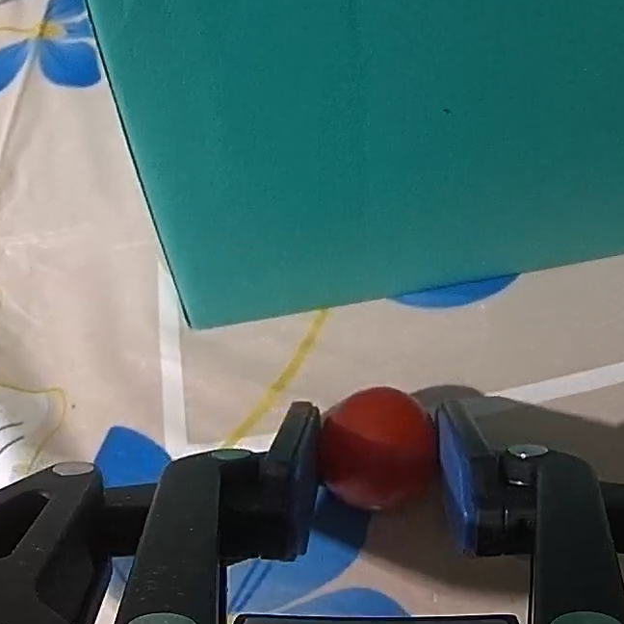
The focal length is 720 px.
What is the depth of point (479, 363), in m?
0.183
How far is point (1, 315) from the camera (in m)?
0.194
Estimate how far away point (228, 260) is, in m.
0.175
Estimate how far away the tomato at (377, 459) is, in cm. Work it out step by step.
Real span ≈ 2.6 cm
Edge pixels: (377, 386), (377, 510)
Span in the image = 510 - 386 = 124 px
Distance = focal length × real span / span in the image = 720 × 2.6 / 124 = 15.1 cm
